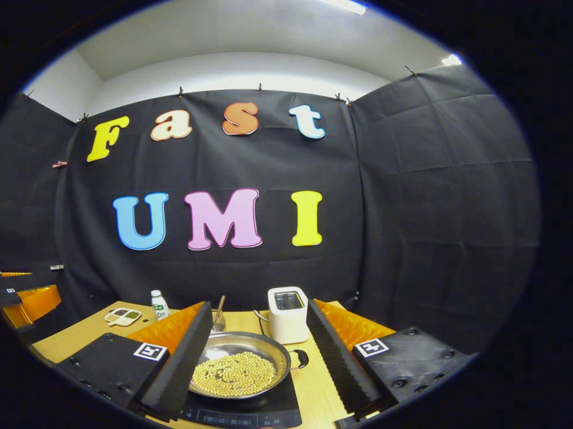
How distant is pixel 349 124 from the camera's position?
3.774 ft

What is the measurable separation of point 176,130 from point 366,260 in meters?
1.382

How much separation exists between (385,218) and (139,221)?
1.288 metres

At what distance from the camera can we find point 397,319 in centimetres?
78.3

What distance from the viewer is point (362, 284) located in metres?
1.057

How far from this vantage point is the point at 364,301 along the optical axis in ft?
3.326

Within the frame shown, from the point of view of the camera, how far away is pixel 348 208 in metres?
1.071

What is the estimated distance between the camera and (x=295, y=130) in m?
1.029

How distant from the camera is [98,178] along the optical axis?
646 mm

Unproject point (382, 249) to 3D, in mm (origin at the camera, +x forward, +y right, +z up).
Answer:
(968, 549, -217)

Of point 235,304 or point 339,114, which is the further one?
point 339,114

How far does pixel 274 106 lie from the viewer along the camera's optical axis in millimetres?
1008

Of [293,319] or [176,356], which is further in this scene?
[293,319]

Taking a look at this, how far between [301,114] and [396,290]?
4.207ft

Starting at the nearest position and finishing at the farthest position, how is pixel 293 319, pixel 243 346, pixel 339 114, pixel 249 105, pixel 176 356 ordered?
pixel 176 356
pixel 243 346
pixel 293 319
pixel 249 105
pixel 339 114

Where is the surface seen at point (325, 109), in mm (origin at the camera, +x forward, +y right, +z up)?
(1119, 298, 813)

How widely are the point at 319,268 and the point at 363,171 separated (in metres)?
0.708

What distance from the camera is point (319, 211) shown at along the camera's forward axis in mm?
1014

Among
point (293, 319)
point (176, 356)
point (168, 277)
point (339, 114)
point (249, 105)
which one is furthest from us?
point (339, 114)

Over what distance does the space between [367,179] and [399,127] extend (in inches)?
16.90

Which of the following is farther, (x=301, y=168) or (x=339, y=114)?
(x=339, y=114)

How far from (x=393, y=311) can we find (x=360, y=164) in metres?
1.015

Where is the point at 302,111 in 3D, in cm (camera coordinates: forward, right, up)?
(106.4, 12.8, 74.6)
